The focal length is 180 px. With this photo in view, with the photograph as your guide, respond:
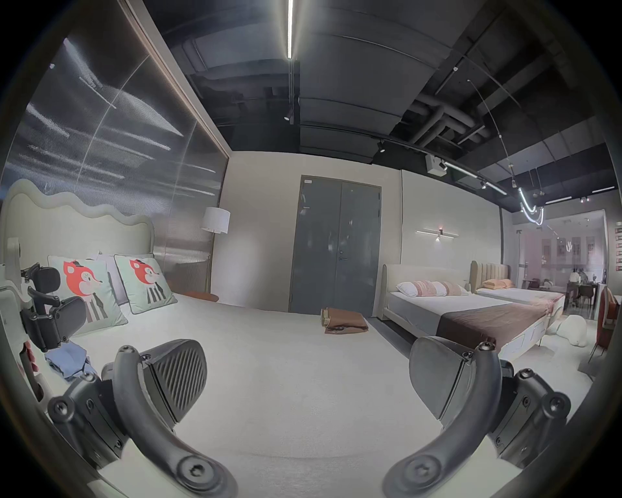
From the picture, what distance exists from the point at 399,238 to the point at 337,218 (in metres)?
1.21

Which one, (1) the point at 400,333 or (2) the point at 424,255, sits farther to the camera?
(2) the point at 424,255

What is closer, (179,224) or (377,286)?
(179,224)

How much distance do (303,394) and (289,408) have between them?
0.257ft

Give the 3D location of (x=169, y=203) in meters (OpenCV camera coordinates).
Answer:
(-1.597, -0.528, 1.640)

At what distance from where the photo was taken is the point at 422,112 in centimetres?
222.0

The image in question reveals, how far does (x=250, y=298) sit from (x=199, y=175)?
6.817 feet

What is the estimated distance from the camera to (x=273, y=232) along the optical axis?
297.6 cm

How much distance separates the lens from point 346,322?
1.06 metres

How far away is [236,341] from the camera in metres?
0.77

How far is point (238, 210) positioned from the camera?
2952mm

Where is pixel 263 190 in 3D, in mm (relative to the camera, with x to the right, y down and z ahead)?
(-813, -1028, 3001)

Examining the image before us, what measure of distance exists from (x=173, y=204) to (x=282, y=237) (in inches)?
68.09

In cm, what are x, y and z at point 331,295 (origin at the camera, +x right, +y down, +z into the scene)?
(34.9, 75.9, 302.3)

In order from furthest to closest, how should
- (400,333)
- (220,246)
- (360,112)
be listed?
(220,246) > (400,333) > (360,112)

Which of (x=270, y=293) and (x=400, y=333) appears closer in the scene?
(x=400, y=333)

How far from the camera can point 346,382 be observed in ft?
1.79

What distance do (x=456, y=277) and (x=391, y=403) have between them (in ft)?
12.16

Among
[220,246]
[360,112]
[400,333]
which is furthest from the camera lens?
[220,246]

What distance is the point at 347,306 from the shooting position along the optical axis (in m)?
3.04

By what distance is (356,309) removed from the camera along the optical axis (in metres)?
3.05

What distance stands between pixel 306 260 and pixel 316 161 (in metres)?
1.77

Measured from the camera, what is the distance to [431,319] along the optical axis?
1.61 m
